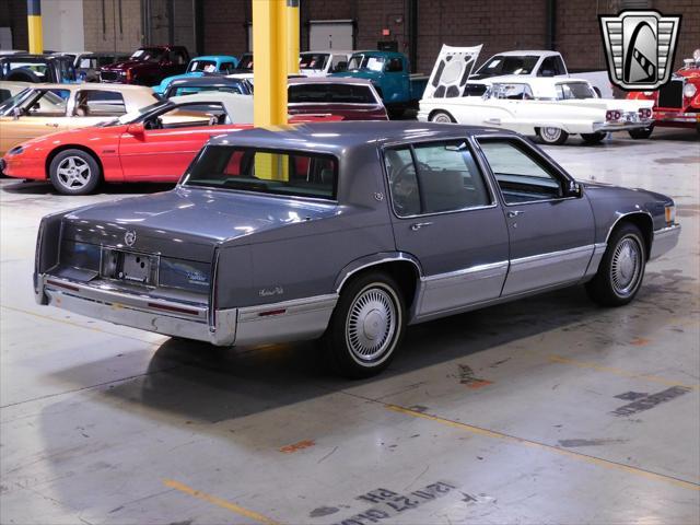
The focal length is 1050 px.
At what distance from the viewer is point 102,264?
6.06m

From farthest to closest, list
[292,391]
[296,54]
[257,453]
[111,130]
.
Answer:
[296,54] → [111,130] → [292,391] → [257,453]

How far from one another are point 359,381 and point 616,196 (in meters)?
2.84

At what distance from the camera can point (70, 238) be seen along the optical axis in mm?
6230

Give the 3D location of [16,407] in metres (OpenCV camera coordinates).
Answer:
(-1.83, 0.80, 5.79)

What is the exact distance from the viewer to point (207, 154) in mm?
7039

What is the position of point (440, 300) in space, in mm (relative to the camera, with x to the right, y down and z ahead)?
(562, 235, 6562)

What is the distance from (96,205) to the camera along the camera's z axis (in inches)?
258

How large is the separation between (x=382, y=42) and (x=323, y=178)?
28.6m

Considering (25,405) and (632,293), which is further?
(632,293)

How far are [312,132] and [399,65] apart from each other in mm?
21234

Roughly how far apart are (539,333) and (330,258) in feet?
6.84

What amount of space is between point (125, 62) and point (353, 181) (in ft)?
85.0

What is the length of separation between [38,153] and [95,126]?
2.77 ft

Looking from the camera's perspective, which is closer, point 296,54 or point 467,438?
point 467,438

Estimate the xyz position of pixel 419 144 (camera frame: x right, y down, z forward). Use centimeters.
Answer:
(44, -75, 668)

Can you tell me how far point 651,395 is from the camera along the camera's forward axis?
6.05 metres

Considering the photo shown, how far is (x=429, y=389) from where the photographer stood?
20.0 ft

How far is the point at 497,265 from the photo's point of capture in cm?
684

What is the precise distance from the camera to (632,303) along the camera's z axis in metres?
8.23

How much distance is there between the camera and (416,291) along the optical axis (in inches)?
252

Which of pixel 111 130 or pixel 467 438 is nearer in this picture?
pixel 467 438

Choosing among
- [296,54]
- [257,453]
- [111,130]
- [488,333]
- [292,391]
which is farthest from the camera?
[296,54]
